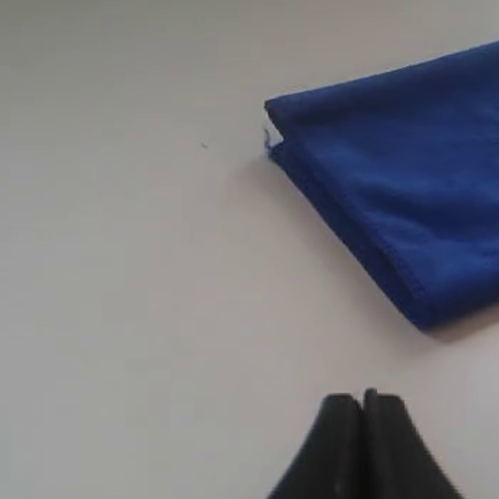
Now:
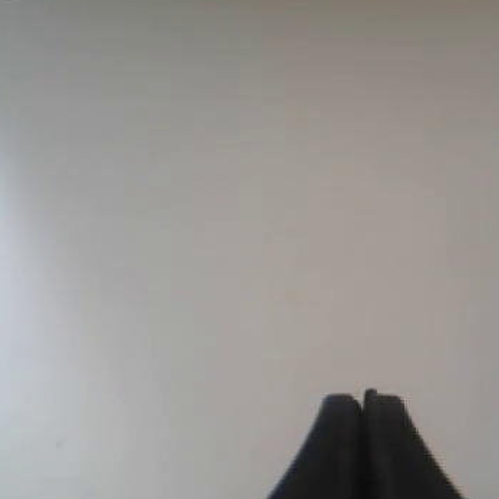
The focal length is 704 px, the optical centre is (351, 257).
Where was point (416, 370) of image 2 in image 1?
[113, 405]
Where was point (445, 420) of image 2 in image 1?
[147, 454]
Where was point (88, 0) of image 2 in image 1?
out of view
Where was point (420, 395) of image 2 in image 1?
[119, 431]
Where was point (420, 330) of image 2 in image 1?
[116, 358]
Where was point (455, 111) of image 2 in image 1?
[144, 109]
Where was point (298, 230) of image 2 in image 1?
out of view
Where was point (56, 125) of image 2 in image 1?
out of view
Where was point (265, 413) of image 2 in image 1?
out of view
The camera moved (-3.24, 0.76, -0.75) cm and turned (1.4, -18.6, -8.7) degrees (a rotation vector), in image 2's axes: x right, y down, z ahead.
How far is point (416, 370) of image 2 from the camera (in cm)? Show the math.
Match in image 1: (113, 405)
Lens distortion: small
Corrected for the turn = (113, 405) rotated by (-1.4, 18.6, 8.7) degrees = (329, 395)
Disparity in x = 329 − 416 = -87 px
Pixels from centre = 329 − 351 = -22 px
Depth = (focal length × move right − pixels from centre × move ahead) / disparity = (704 × (-3.24) − (-22) × (-0.75)) / (-87) = (-2280.96 − 16.5) / (-87) = -2297.46 / (-87) = 26.4 cm
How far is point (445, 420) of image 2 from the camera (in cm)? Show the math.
Match in image 1: (147, 454)
Lens distortion: small
Corrected for the turn = (147, 454) rotated by (-1.4, 18.6, 8.7) degrees = (352, 448)
Disparity in x = 352 − 445 = -93 px
Pixels from centre = 352 − 351 = 1 px
Depth = (focal length × move right − pixels from centre × move ahead) / disparity = (704 × (-3.24) − 1 × (-0.75)) / (-93) = (-2280.96 − (-0.75)) / (-93) = -2280.21 / (-93) = 24.5 cm
